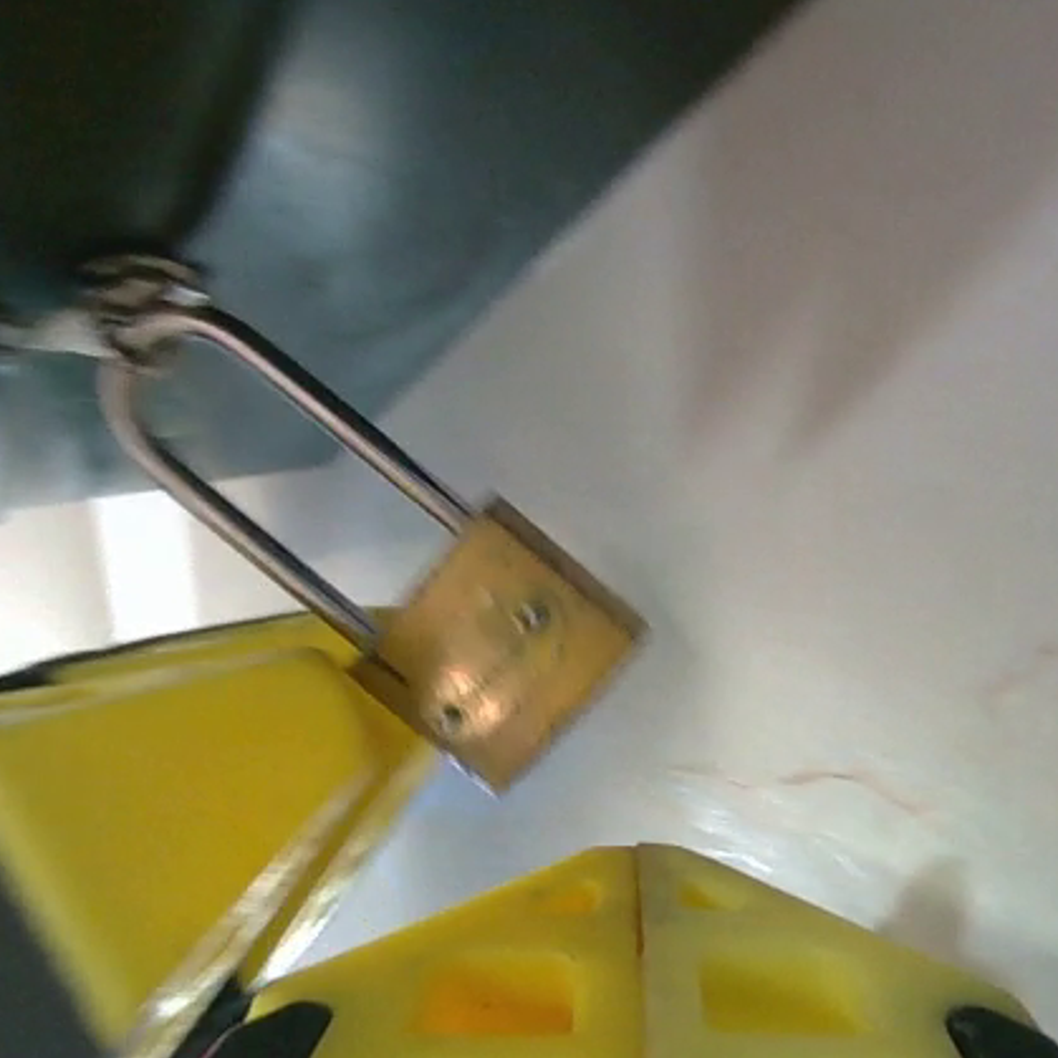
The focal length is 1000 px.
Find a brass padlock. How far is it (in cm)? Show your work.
Position in the image: (511, 637)
Opposite edges: (88, 305), (577, 713)
Span in pixels = sqrt((577 - 88)^2 + (713 - 305)^2) = 637 px
Actual span ≈ 7.6 cm
Depth = focal length * actual span / span in pixels = 1000 * 7.6 / 637 = 11.9 cm
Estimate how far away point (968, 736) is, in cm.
9.7
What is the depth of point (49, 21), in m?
0.078
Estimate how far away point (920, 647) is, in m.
0.100
